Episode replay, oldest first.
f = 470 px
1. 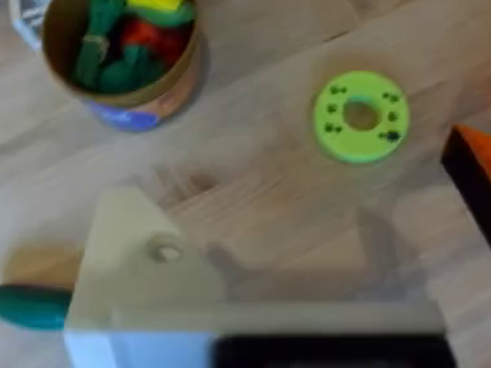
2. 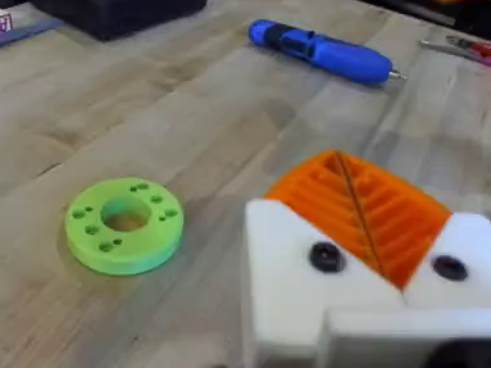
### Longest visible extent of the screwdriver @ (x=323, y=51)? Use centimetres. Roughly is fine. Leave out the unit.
21

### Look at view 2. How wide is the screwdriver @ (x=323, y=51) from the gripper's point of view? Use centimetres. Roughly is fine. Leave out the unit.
4

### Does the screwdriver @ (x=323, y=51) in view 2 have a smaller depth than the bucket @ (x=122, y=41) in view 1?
nope

